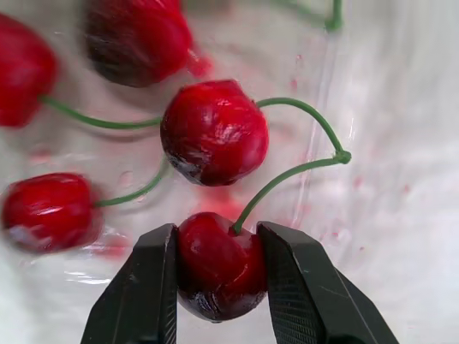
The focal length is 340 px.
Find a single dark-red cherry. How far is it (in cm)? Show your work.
Location: (221, 269)
Opposite edges: (222, 216), (222, 321)
Span in the image = 321 - 216 = 105 px
Real span ≈ 2.9 cm
Depth = focal length · real span / span in the image = 340 · 2.9 / 105 = 9.4 cm
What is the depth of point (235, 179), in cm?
9.2
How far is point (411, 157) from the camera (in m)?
0.12
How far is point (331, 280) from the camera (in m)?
0.07
